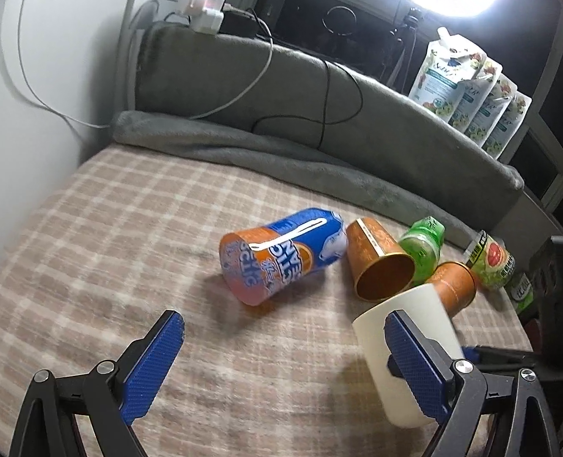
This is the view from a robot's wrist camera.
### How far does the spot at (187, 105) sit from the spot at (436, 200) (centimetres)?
49.8 cm.

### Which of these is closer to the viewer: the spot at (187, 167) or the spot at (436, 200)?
The spot at (187, 167).

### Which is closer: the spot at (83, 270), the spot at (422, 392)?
The spot at (422, 392).

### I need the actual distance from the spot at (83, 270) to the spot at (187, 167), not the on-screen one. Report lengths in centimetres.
21.6 cm.

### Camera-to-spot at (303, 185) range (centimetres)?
40.7 cm.

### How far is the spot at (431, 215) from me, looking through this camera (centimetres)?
42.6 cm.

